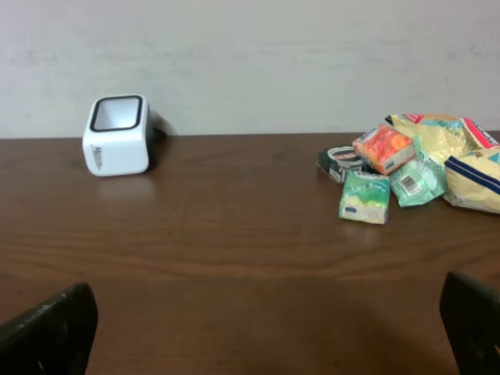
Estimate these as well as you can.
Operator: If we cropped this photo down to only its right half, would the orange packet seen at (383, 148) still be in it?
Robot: yes
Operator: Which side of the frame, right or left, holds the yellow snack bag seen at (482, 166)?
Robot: right
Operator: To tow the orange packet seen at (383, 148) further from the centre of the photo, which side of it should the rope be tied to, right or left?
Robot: right
